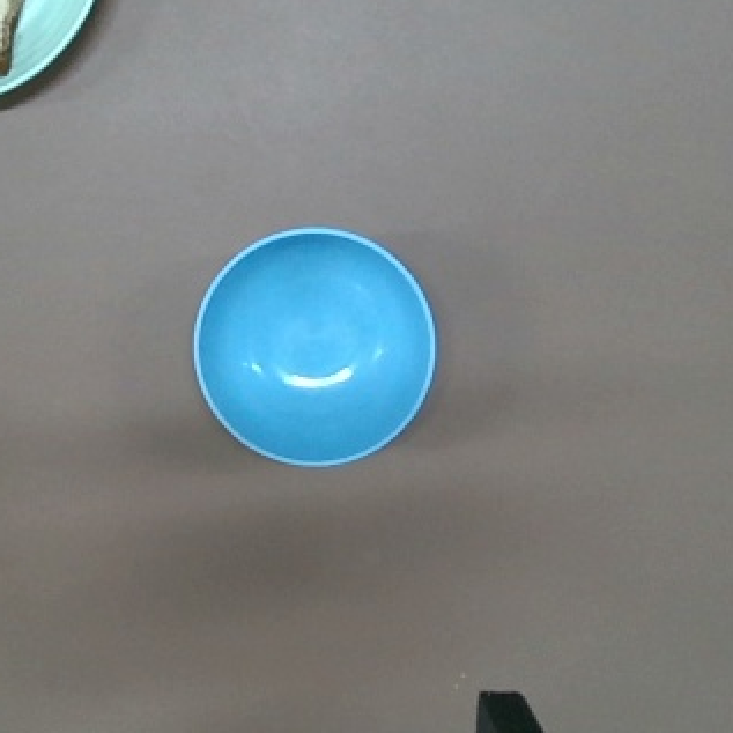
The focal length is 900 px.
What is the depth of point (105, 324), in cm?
55.7
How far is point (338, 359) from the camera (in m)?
0.539
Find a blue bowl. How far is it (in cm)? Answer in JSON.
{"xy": [315, 329], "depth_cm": 53.6}
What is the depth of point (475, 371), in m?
0.553
